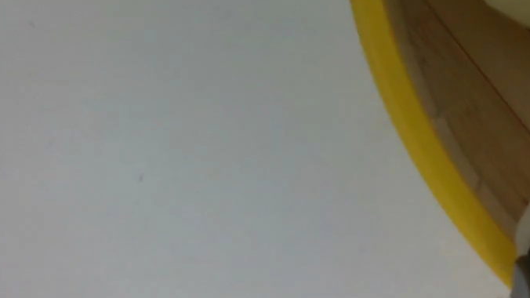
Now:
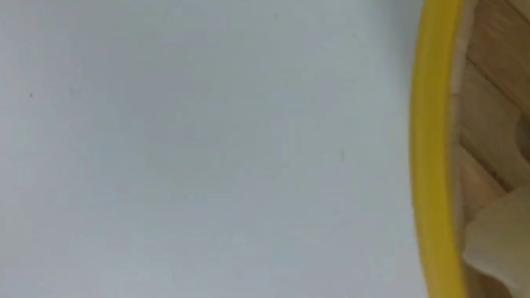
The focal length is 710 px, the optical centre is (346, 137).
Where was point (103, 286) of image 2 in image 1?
[33, 9]
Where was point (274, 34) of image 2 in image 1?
out of view
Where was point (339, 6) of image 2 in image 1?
out of view
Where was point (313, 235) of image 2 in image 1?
out of view
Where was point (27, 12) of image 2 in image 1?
out of view
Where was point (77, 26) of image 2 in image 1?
out of view
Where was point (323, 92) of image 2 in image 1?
out of view
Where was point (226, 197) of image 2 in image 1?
out of view
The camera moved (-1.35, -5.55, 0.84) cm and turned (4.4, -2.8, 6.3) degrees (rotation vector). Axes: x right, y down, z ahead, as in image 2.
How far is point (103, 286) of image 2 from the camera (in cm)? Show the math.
In image 1: (33, 9)
Lens distortion: small
With the camera's turn undone = (33, 9) rotated by (-4.4, 2.8, -6.3) degrees = (67, 99)
Shift in y = 99 - 286 = -187 px
Pixels from centre = 99 - 137 = -38 px
Depth = (focal length * move down - pixels from centre * move ahead) / shift = (710 * (-5.55) - (-38) * 0.84) / (-187) = (-3940.5 - (-31.92)) / (-187) = -3908.58 / (-187) = 20.9 cm
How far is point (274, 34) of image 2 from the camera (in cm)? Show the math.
In image 1: out of view, so can't triangulate
Estimated depth: about 18.5 cm
